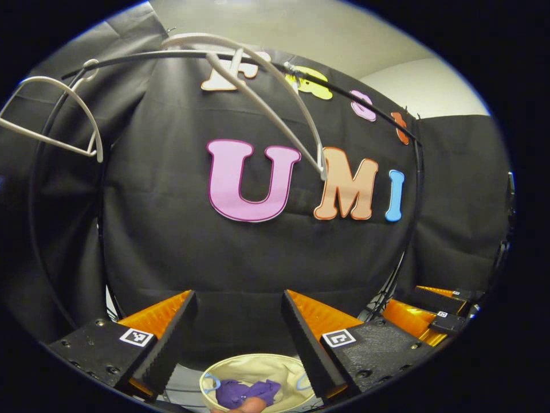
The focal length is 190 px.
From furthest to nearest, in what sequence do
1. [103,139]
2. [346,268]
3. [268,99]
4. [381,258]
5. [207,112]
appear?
[381,258]
[346,268]
[268,99]
[207,112]
[103,139]

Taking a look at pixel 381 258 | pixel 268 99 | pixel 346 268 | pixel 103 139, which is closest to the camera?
pixel 103 139

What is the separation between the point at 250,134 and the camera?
0.55m

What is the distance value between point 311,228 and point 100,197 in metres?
0.71

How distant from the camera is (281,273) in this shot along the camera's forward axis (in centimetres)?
59.8

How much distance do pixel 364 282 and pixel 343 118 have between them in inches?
33.19

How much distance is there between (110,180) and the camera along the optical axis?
37.5cm

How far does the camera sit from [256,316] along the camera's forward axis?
1.860 feet

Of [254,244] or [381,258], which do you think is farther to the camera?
[381,258]

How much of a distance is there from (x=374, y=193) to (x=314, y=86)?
58.6 cm

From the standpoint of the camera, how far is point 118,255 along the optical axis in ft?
1.25

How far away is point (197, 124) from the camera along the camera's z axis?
1.635 ft

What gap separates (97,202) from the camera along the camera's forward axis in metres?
0.35

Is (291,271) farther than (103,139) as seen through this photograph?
Yes

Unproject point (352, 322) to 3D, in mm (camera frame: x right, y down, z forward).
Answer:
(54, 80, 86)

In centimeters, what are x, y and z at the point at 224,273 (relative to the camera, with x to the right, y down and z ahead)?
(-15.1, 24.3, 52.7)

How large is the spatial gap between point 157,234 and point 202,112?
1.542 ft

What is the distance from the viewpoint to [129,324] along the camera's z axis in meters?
0.06

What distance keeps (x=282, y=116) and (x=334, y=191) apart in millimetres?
349

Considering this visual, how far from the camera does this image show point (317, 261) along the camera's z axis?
640 millimetres

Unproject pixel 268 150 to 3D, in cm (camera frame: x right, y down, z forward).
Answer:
(-1.4, -20.4, 56.5)

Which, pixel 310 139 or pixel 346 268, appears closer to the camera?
pixel 310 139

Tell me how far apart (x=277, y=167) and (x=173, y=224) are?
37.7cm
